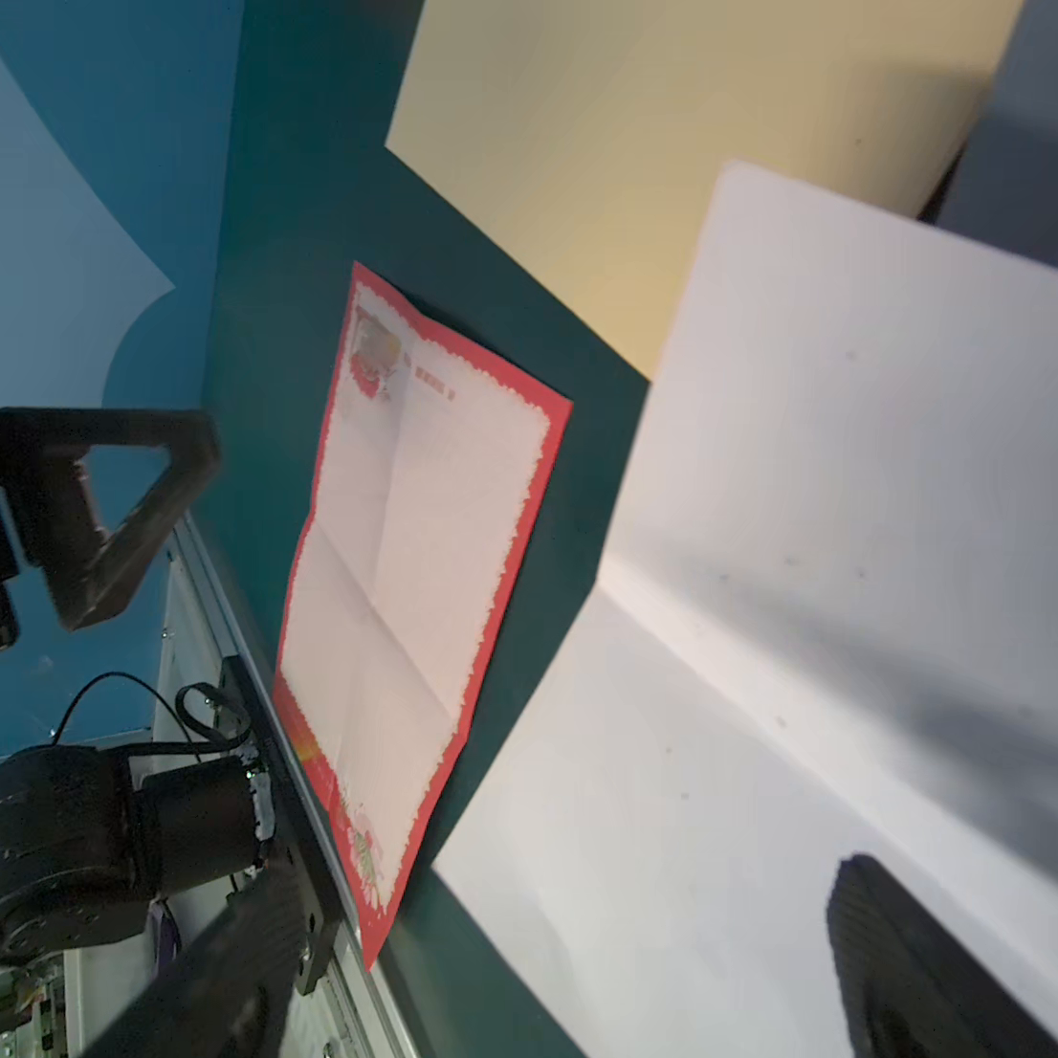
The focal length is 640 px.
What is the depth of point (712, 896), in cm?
15.8
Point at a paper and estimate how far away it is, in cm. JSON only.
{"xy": [444, 428], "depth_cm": 23.9}
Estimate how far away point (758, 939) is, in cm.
15.0
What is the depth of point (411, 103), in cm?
25.4
